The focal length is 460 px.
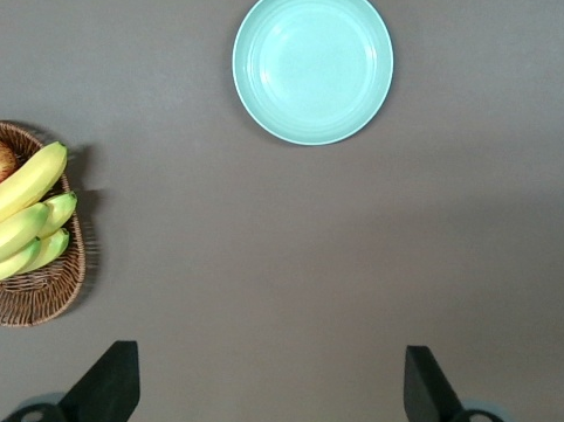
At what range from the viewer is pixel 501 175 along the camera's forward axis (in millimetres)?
599

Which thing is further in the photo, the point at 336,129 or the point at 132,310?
the point at 132,310

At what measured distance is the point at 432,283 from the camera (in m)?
0.63

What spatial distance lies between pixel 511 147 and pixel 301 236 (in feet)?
1.01

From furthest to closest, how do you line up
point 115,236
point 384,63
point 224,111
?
point 115,236 > point 224,111 > point 384,63

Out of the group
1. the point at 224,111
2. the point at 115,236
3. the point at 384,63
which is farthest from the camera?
the point at 115,236

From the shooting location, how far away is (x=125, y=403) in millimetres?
145

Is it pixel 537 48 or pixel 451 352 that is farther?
pixel 451 352

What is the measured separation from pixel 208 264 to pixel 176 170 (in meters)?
0.14

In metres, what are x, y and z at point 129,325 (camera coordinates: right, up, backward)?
(-0.219, -0.164, -0.662)

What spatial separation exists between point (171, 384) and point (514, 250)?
0.53 metres

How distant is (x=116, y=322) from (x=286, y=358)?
0.25 metres

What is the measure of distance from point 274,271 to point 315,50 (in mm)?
300

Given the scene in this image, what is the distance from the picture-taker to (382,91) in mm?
562

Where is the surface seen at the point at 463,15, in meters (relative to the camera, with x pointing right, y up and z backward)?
(0.231, 0.249, -0.558)

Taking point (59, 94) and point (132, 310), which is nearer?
point (59, 94)

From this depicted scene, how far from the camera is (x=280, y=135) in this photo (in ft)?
1.88

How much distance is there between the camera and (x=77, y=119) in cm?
60.1

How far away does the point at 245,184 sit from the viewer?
2.007 ft

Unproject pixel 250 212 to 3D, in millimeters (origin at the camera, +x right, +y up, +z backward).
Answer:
(-42, -1, -619)

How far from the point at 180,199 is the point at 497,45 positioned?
46.2 centimetres

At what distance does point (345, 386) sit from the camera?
67.0 centimetres

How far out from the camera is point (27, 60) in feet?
1.92
